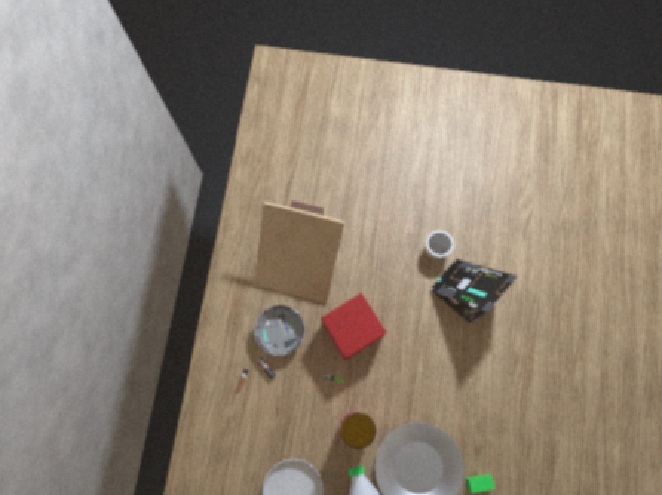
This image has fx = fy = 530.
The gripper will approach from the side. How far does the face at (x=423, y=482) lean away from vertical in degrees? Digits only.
90
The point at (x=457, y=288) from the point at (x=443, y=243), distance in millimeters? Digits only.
121
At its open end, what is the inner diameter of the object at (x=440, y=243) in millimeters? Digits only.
50
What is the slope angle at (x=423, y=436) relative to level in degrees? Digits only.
21
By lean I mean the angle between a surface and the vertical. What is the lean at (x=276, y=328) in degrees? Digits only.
90
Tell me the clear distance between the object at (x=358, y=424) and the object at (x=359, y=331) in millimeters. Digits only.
105
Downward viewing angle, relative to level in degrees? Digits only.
73
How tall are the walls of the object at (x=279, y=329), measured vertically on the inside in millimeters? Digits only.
30
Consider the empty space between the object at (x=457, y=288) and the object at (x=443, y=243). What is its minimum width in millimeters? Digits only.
24
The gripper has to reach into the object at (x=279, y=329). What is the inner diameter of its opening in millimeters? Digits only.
103
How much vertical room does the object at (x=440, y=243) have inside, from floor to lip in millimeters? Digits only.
47
